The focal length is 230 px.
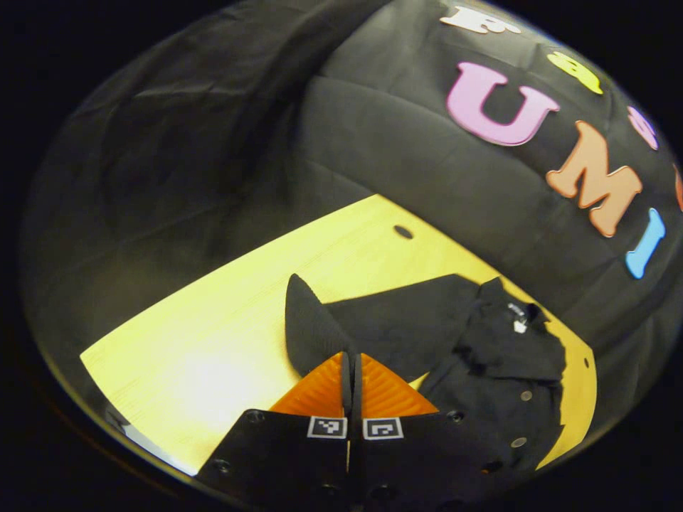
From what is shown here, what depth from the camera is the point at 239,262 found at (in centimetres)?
25.1

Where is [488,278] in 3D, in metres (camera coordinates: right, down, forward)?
(0.378, 0.065, 0.491)

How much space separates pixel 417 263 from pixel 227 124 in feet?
1.89

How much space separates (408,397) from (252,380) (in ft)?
0.45

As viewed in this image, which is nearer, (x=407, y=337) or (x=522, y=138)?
(x=407, y=337)

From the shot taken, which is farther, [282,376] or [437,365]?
[437,365]

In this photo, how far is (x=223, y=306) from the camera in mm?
200

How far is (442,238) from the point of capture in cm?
54.2

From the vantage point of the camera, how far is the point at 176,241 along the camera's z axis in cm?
49.6

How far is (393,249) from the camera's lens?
15.44 inches

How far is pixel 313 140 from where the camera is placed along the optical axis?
0.66 meters

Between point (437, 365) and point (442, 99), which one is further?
point (442, 99)

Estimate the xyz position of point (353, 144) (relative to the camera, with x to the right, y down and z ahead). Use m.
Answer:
(0.031, -0.390, 0.618)

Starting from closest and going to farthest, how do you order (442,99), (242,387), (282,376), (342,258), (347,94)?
(242,387)
(282,376)
(342,258)
(442,99)
(347,94)

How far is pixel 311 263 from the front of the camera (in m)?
0.29

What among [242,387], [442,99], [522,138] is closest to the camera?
[242,387]

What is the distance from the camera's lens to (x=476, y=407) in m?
0.16

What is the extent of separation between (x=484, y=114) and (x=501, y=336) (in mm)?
637

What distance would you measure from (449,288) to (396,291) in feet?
0.39

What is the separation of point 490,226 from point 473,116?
0.38 metres

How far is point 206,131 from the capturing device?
0.37 metres

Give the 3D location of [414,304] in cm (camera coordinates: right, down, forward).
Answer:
(10.0, 7.7, 29.3)

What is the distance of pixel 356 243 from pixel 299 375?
247 mm
